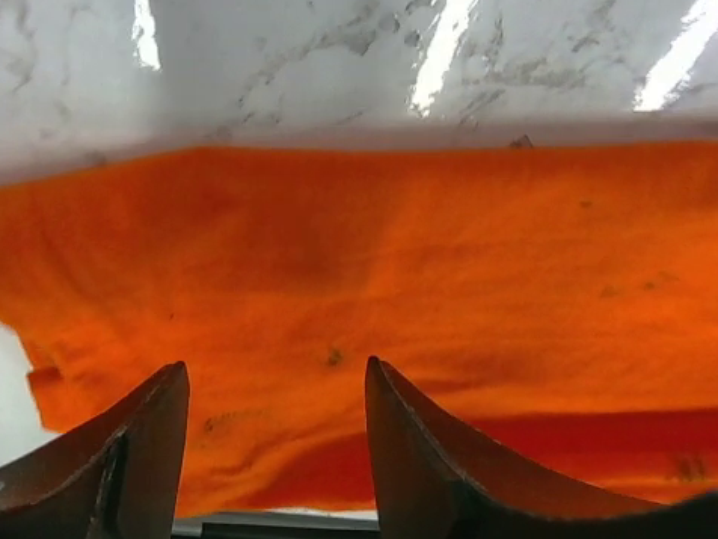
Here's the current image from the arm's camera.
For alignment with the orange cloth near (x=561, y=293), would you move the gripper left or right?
right
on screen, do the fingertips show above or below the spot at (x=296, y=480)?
above
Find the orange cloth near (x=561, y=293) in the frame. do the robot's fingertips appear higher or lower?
lower
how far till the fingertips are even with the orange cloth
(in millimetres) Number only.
19
